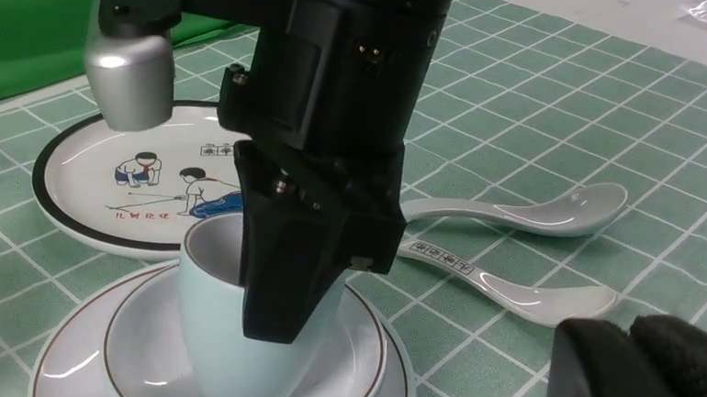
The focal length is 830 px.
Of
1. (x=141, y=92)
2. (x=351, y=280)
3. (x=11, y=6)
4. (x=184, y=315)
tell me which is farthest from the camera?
(x=11, y=6)

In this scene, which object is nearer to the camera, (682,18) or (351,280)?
(351,280)

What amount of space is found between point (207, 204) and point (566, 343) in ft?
1.477

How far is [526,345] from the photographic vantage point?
0.469 metres

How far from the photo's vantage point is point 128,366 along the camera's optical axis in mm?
367

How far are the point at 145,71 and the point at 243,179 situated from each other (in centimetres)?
7.2

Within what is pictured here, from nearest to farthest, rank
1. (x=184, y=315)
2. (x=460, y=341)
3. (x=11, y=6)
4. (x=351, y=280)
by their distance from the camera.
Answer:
(x=184, y=315) → (x=460, y=341) → (x=351, y=280) → (x=11, y=6)

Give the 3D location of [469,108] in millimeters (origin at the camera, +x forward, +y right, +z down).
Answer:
(711, 98, -77)

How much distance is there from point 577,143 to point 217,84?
0.989ft

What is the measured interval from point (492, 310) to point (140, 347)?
21.1 centimetres

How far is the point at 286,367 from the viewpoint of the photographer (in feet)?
1.168

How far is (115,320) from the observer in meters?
0.379

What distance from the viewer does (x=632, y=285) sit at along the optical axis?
0.525 meters

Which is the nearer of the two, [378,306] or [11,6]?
[378,306]

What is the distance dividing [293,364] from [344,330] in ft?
0.276

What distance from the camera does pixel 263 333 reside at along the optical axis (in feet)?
1.075

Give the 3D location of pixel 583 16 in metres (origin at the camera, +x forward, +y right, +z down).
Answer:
(0.918, 0.249, -0.199)

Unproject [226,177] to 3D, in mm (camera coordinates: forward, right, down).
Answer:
(574, -89, -15)

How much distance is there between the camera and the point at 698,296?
519mm

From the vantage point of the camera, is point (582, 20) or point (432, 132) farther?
point (582, 20)

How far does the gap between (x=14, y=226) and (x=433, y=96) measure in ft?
1.206

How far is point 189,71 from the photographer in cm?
72.3

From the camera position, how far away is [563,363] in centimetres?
11.4
